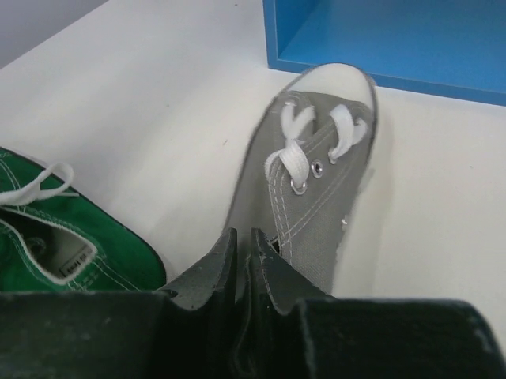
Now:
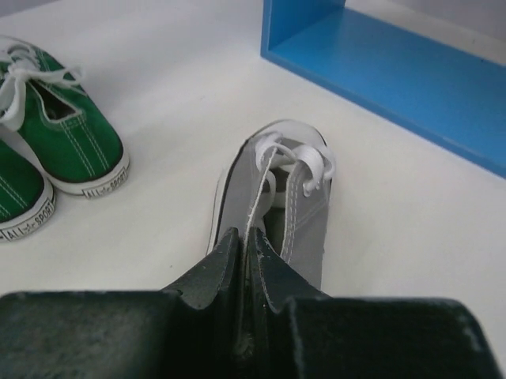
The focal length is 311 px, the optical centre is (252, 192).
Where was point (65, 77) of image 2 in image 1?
[44, 186]
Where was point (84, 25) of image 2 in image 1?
[37, 94]
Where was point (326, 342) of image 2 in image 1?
on the gripper
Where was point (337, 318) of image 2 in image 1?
on the gripper
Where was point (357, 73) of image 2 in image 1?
[398, 52]
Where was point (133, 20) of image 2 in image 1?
[94, 70]
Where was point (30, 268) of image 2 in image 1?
out of view
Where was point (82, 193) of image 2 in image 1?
hidden
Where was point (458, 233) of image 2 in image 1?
out of view
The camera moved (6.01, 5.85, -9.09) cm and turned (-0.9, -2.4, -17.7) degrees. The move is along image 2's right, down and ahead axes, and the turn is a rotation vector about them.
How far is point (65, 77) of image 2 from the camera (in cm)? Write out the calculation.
In image 1: (44, 186)
Lens distortion: small
Without the rotation = (44, 186) rotated by (0.9, 2.4, 17.7) degrees = (74, 122)
Disparity in y = 122 - 77 = 45 px
Pixels from centre = 122 - 192 = -70 px
Depth = (focal length * move down - pixels from centre * move ahead) / disparity = (311 * 5.85 - (-70) * (-9.09)) / 45 = (1819.35 - 636.3) / 45 = 1183.05 / 45 = 26.3 cm
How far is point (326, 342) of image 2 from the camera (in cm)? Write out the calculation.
In image 1: it moves with the camera, so can't triangulate
Estimated depth ≈ 3.0 cm
